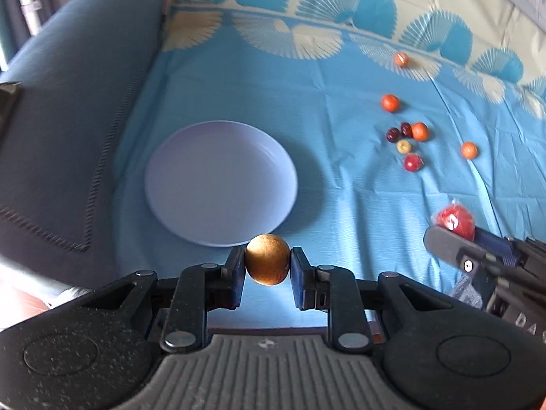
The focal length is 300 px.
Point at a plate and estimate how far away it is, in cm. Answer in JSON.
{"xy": [221, 183], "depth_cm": 38.6}
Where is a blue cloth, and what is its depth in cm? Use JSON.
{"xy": [361, 213], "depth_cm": 39.8}
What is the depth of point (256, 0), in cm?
59.2
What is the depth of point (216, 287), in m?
0.098
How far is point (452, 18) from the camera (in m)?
0.611
